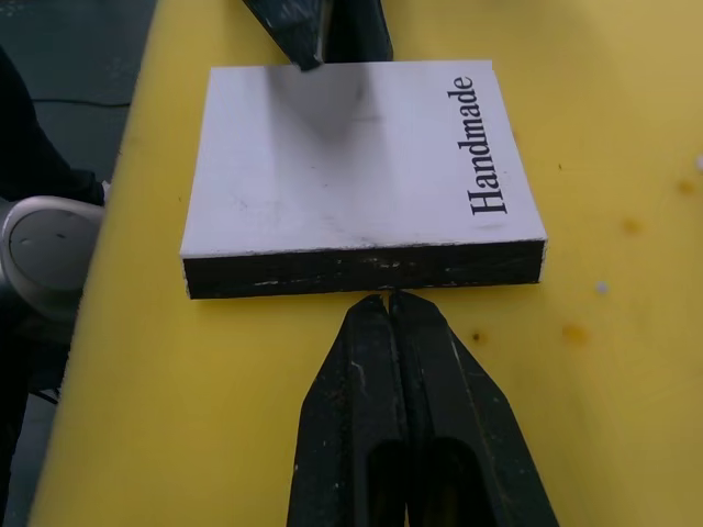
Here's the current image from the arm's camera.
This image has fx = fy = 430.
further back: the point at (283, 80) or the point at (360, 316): The point at (283, 80)
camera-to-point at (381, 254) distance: 9.7 cm
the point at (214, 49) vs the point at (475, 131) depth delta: 2.5 cm
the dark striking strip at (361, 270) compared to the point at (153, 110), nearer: The dark striking strip at (361, 270)
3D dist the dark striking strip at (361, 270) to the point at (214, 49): 9.6 cm
